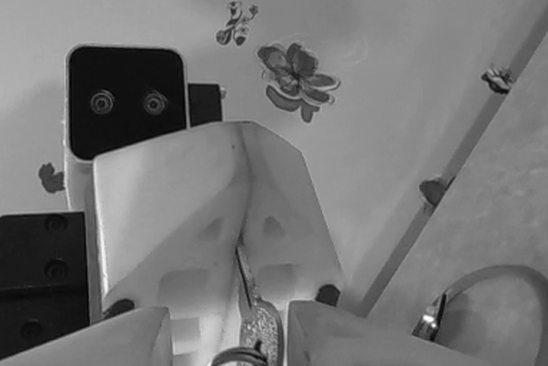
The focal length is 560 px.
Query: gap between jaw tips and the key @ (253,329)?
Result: It measures 8 millimeters.
